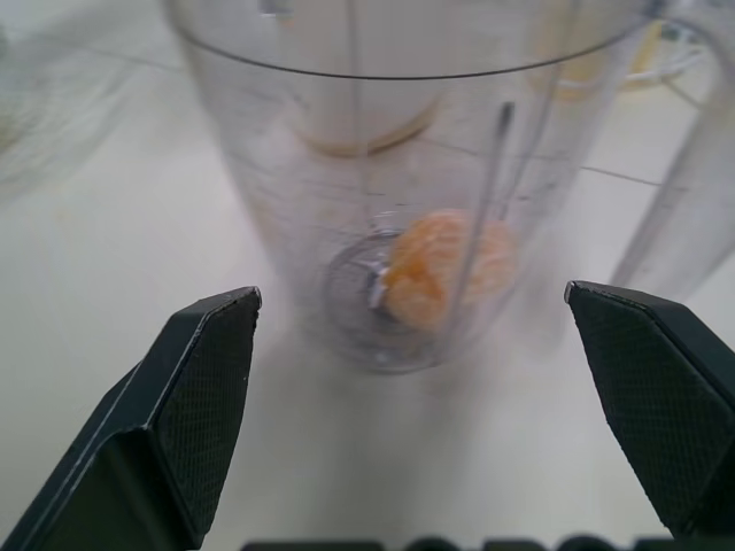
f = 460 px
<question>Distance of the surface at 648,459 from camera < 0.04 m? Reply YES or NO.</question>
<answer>NO</answer>
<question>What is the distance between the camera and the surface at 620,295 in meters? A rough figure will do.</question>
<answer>Roughly 0.09 m</answer>
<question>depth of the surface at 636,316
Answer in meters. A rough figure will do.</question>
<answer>Roughly 0.08 m</answer>
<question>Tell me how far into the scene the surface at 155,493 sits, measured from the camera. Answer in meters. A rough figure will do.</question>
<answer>Roughly 0.06 m</answer>
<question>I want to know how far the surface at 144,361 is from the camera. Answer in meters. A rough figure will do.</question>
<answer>Roughly 0.07 m</answer>
